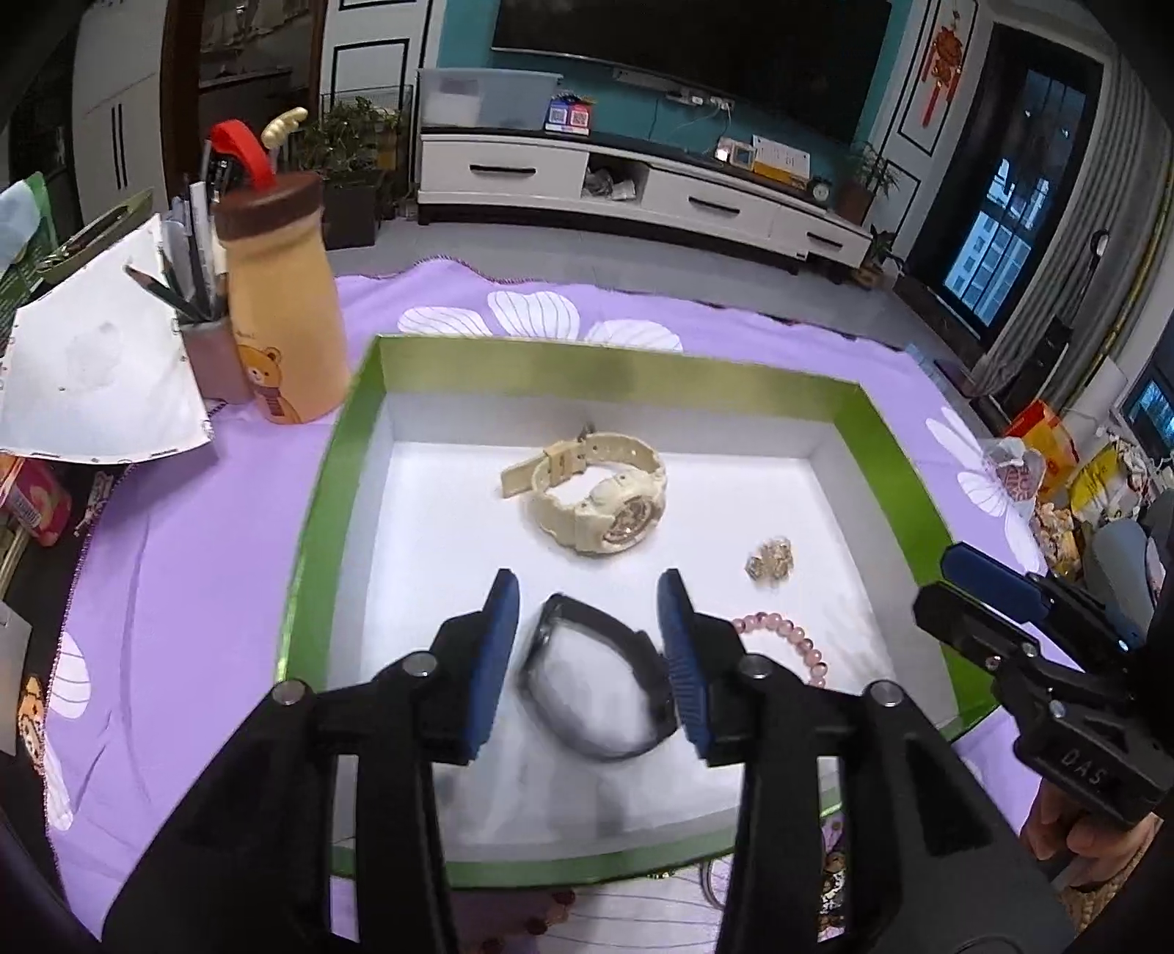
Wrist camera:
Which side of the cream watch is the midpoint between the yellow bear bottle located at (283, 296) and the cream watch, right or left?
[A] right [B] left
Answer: [B]
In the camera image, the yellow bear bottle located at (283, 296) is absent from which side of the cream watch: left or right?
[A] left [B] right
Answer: [B]
